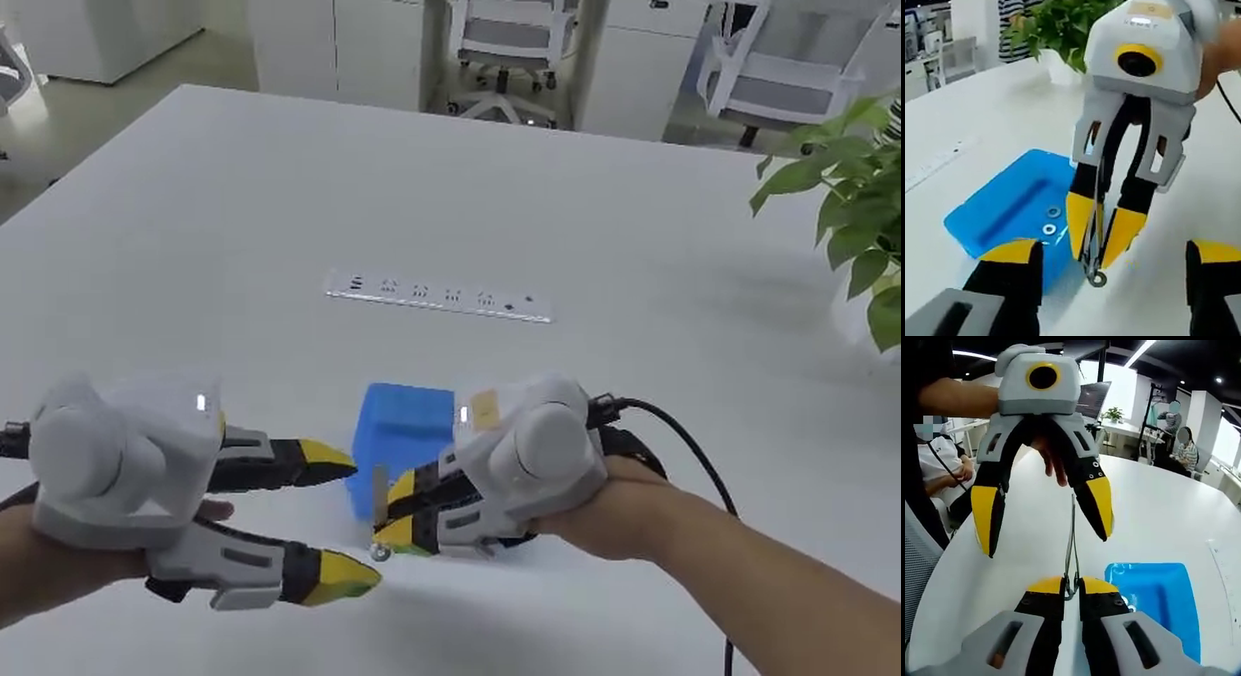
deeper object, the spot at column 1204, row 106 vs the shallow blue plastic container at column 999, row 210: the spot at column 1204, row 106
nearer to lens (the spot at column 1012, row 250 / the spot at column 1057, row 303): the spot at column 1012, row 250
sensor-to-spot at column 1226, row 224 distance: 24.6 cm
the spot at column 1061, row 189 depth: 32.9 cm
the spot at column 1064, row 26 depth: 57.4 cm
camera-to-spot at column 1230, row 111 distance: 52.2 cm
